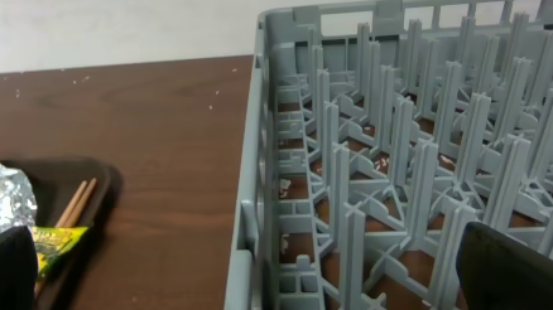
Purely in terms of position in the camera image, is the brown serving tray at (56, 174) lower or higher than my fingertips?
higher
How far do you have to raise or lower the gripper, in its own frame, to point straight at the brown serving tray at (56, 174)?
151 mm down
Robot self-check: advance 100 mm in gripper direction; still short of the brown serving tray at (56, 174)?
yes
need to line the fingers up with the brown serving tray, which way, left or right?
left
